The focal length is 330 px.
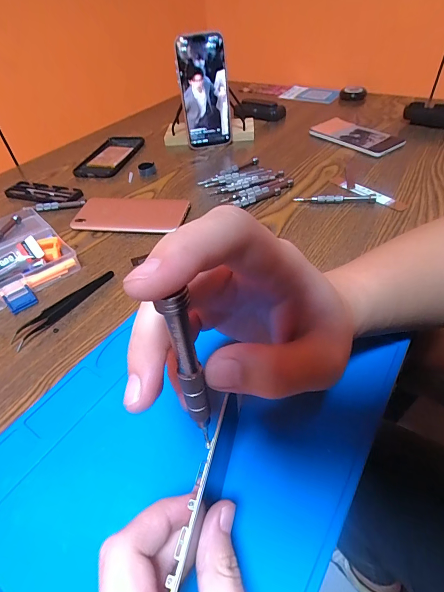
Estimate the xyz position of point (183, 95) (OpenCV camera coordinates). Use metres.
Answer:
(-0.065, -0.344, 0.566)

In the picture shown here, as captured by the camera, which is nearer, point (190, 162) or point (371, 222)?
point (371, 222)

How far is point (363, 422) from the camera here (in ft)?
0.792

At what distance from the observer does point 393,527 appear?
419 millimetres

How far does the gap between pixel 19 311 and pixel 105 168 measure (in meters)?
0.328

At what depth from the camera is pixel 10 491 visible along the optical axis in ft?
0.734

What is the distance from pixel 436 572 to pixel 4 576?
457mm

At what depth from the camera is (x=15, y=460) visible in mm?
238

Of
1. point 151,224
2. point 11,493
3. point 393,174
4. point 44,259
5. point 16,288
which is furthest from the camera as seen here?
point 393,174

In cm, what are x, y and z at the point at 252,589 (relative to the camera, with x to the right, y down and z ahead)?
(1.6, 15.5, 17.5)

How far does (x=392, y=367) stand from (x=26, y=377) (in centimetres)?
30.9

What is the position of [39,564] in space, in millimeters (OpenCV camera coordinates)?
(-108, 158, 195)

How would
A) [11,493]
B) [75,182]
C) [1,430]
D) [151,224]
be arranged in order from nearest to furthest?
[11,493] → [1,430] → [151,224] → [75,182]

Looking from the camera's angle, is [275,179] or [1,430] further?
[275,179]

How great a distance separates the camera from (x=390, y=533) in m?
0.418

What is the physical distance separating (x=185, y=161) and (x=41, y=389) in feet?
1.465

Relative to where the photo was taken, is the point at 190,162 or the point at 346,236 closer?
the point at 346,236

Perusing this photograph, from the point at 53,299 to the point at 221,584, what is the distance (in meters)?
0.305

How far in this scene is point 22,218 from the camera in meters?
0.475

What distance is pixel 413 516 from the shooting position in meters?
0.417

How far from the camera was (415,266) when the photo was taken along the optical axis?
238 millimetres

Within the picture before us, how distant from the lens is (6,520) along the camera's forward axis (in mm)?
211

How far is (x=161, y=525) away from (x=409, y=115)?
28.72 inches
